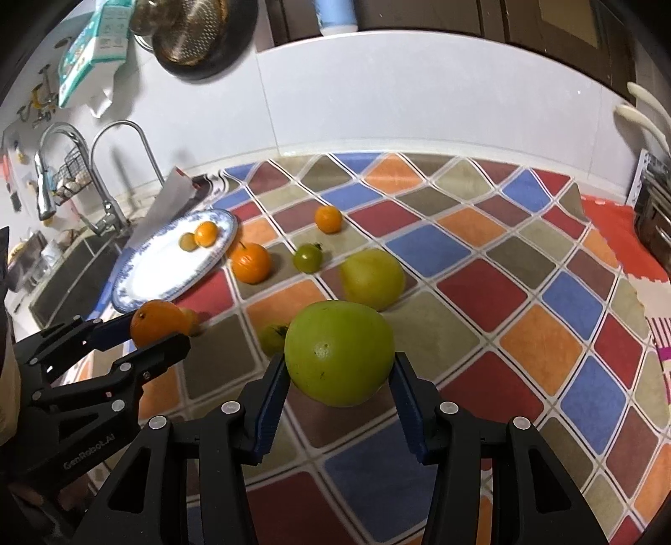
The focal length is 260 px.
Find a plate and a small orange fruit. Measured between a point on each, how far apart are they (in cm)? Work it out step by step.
Plate: pixel (159, 271), depth ≈ 29.6 cm
Small orange fruit: pixel (327, 216), depth ≈ 27.7 cm
Gap in the image plane ≈ 24.3 cm
Depth gap = 29.6 − 27.7 = 1.9 cm
Total distance = √(gap in the image plane² + depth gap²) = √(24.3² + 1.9²) = 24.4 cm
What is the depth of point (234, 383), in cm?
17.9
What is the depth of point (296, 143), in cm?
39.5
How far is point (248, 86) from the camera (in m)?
0.32
